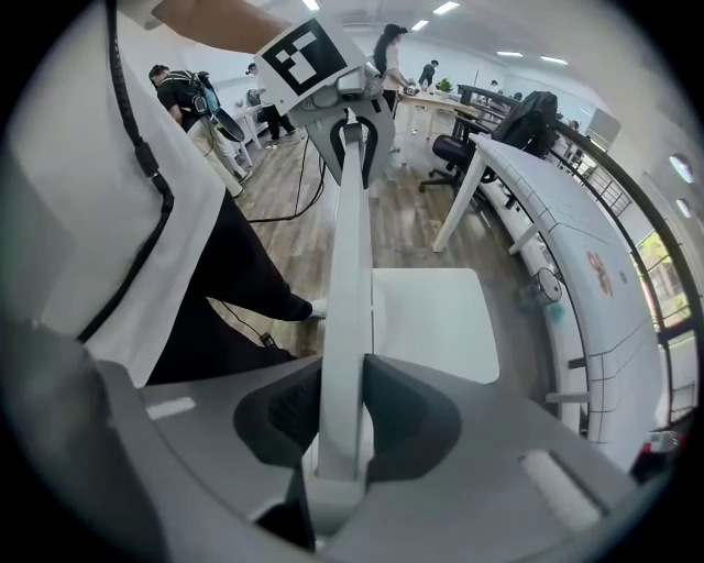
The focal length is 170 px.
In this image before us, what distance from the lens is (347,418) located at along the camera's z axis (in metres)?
0.07

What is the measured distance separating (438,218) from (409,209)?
25.7cm

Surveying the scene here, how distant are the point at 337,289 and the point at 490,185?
2259mm

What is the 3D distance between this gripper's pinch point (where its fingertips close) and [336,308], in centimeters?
3.2

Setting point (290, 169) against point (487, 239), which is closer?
point (487, 239)

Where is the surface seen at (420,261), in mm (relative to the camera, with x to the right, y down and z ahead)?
(473, -101, 1095)

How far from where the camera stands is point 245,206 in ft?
5.10

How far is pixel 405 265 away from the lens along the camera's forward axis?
3.561 feet

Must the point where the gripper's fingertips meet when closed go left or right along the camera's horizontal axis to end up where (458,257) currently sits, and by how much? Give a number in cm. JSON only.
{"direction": "right", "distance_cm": 77.9}

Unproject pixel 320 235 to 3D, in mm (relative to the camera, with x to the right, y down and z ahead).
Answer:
(-241, -309, 1251)

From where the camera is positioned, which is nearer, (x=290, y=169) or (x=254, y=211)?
(x=254, y=211)

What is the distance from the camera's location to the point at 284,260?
1164 mm

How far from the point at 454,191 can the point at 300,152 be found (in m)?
2.22

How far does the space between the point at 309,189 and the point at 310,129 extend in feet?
5.39

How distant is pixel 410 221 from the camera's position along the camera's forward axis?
127.8 centimetres

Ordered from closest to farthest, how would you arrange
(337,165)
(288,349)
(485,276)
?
(337,165), (288,349), (485,276)

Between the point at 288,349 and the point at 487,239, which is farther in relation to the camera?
the point at 487,239

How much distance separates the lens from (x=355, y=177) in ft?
0.48

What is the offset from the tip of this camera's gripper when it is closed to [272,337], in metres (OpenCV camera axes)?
(-0.465, 0.310, 0.794)

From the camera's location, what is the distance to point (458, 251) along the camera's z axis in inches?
43.84

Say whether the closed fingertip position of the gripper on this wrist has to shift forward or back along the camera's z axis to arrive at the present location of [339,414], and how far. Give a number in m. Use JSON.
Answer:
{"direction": "back", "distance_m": 0.033}

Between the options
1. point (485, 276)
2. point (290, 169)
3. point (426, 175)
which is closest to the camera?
point (485, 276)

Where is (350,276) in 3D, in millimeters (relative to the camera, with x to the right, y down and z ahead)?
(-1, 0, 113)

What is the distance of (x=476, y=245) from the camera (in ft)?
3.70

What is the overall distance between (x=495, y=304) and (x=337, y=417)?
1280 millimetres

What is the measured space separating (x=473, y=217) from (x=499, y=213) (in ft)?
1.01

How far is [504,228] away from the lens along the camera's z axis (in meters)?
1.20
